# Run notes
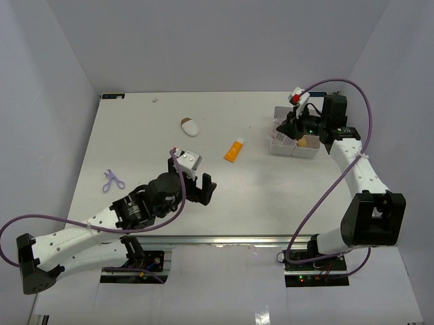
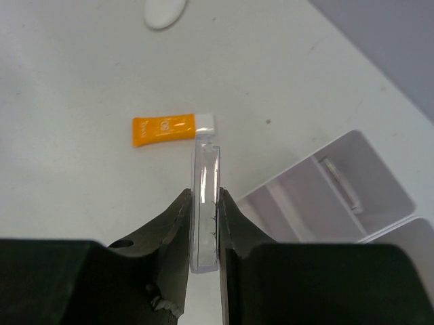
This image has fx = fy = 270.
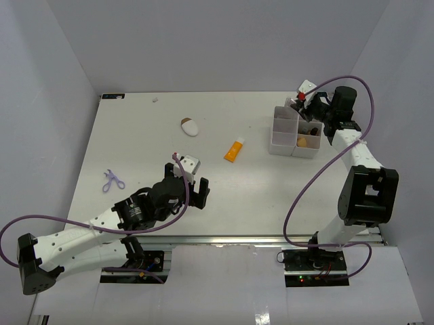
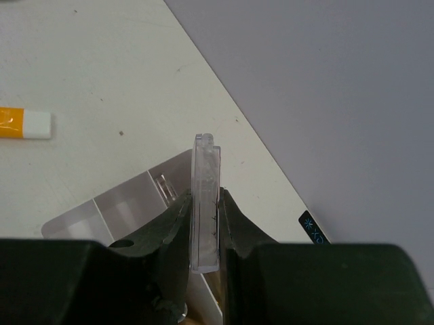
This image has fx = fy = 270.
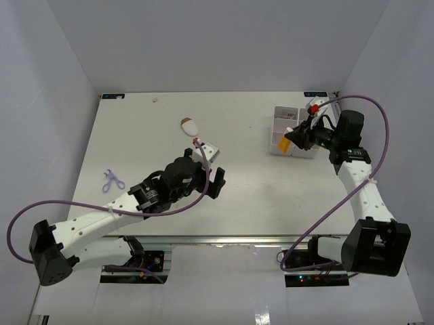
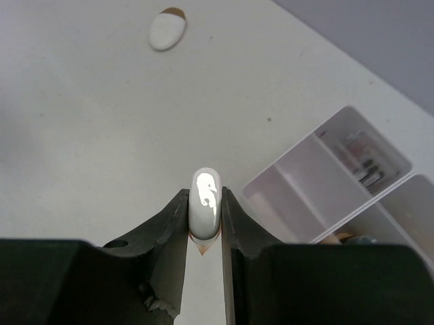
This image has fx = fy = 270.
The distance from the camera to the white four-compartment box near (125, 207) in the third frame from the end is 0.33 metres.
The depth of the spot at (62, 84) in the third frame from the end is 0.35 metres.
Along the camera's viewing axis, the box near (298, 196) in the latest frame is 0.30 metres out.
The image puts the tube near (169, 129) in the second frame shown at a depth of 0.37 metres.
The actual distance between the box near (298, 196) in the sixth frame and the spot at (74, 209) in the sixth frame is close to 0.31 metres.
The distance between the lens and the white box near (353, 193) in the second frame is 0.28 metres.
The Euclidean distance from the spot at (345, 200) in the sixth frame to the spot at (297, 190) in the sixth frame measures 0.05 metres.
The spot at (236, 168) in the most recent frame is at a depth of 0.40 metres.
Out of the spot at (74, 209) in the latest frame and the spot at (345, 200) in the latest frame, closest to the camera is the spot at (345, 200) in the latest frame.
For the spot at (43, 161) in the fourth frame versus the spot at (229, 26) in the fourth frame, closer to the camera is the spot at (43, 161) in the fourth frame.
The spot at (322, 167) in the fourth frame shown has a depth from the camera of 0.43 metres.
